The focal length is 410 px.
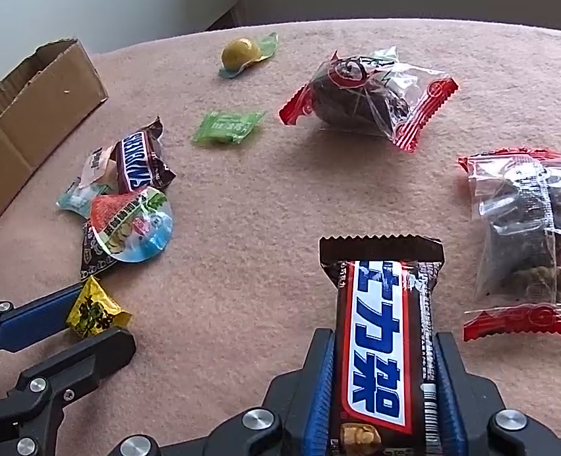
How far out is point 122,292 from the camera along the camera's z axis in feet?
0.606

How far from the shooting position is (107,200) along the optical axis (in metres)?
0.199

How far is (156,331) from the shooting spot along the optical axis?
0.164 metres

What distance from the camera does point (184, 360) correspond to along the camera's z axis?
151 mm

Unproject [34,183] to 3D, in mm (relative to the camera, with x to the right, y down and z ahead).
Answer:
(-212, -37, 297)

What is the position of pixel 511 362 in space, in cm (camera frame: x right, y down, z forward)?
(7.2, 4.4, 10.9)

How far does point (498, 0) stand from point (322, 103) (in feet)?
1.921

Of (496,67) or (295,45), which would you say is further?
(295,45)

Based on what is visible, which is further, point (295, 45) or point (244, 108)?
point (295, 45)

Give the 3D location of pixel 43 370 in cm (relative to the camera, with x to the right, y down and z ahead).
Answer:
(-9.4, 5.1, 13.0)

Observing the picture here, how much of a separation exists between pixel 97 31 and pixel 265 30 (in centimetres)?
38.4

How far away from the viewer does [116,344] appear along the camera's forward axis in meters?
0.154

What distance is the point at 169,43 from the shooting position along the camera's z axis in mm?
372

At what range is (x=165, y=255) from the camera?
192mm

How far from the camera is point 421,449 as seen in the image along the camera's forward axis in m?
0.085

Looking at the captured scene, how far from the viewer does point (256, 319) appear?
153 millimetres

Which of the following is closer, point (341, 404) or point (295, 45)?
point (341, 404)

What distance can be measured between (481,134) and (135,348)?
7.30 inches

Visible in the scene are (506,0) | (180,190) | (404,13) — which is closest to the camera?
(180,190)

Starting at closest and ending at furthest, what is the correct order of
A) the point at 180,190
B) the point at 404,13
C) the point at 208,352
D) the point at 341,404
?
the point at 341,404
the point at 208,352
the point at 180,190
the point at 404,13

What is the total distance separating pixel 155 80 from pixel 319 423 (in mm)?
317

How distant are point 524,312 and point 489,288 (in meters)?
0.014

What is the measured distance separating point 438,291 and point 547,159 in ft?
0.235
